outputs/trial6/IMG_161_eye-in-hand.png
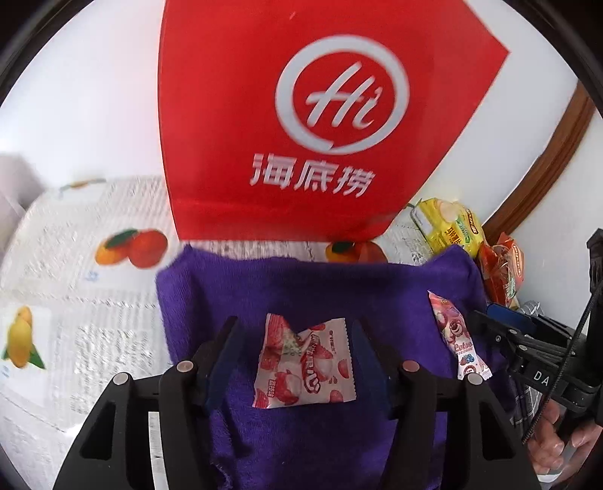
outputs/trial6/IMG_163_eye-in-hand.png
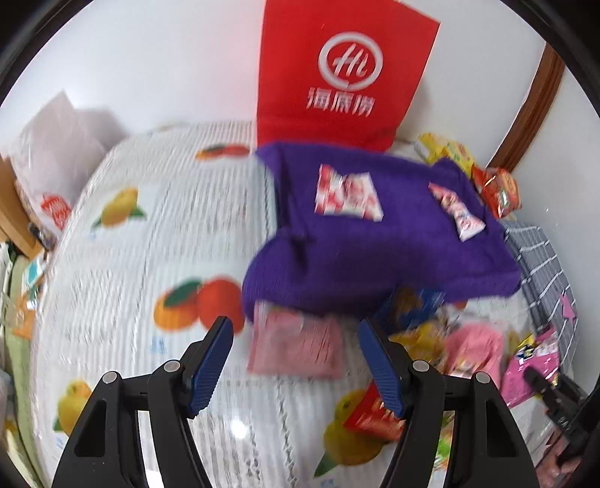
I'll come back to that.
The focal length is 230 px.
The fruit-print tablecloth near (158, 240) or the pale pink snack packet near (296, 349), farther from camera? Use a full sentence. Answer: Depth comparison of the fruit-print tablecloth near (158, 240) and the pale pink snack packet near (296, 349): the farther is the fruit-print tablecloth.
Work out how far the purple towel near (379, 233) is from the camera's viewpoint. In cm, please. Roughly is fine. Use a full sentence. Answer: Seen from the camera, the purple towel near (379, 233) lies at a depth of 25 cm.
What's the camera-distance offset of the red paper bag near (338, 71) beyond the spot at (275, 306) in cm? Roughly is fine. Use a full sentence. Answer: Depth-wise, the red paper bag near (338, 71) exceeds the spot at (275, 306) by 5 cm.
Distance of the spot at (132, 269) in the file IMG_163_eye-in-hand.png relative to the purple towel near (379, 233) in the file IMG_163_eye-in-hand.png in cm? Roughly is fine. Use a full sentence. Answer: The real-world distance between the purple towel near (379, 233) in the file IMG_163_eye-in-hand.png and the spot at (132, 269) in the file IMG_163_eye-in-hand.png is approximately 27 cm.
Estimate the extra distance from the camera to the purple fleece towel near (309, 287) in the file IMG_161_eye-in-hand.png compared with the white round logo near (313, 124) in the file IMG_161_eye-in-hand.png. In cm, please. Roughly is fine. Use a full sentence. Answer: The depth of the purple fleece towel near (309, 287) in the file IMG_161_eye-in-hand.png exceeds that of the white round logo near (313, 124) in the file IMG_161_eye-in-hand.png by 6 cm.
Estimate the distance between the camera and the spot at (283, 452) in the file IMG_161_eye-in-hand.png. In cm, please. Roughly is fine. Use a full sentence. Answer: The camera's distance to the spot at (283, 452) in the file IMG_161_eye-in-hand.png comes out to 12 cm.
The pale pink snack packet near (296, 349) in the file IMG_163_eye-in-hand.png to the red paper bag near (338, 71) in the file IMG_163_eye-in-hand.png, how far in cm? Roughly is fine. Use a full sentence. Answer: The vector from the pale pink snack packet near (296, 349) in the file IMG_163_eye-in-hand.png to the red paper bag near (338, 71) in the file IMG_163_eye-in-hand.png has a length of 31 cm.
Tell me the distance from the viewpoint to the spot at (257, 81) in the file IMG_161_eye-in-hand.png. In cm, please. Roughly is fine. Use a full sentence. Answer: The distance from the camera to the spot at (257, 81) in the file IMG_161_eye-in-hand.png is 10 cm.
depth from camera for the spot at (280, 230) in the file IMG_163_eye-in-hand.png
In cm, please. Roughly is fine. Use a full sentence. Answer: The spot at (280, 230) in the file IMG_163_eye-in-hand.png is at a depth of 18 cm.
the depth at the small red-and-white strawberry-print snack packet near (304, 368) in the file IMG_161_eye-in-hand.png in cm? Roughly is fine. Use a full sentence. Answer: The estimated depth of the small red-and-white strawberry-print snack packet near (304, 368) in the file IMG_161_eye-in-hand.png from the camera is 15 cm.
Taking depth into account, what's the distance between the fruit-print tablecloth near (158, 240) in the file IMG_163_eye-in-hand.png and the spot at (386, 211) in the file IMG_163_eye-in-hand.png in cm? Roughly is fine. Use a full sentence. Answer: The distance from the fruit-print tablecloth near (158, 240) in the file IMG_163_eye-in-hand.png to the spot at (386, 211) in the file IMG_163_eye-in-hand.png is 26 cm.
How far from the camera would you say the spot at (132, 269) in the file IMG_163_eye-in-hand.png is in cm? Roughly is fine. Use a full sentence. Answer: The camera sees the spot at (132, 269) in the file IMG_163_eye-in-hand.png at a depth of 19 cm.
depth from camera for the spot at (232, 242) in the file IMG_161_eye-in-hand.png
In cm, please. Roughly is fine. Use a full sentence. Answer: From the look of it, the spot at (232, 242) in the file IMG_161_eye-in-hand.png is 22 cm from the camera.
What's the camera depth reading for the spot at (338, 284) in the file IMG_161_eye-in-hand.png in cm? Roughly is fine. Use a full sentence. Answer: The estimated depth of the spot at (338, 284) in the file IMG_161_eye-in-hand.png from the camera is 19 cm.
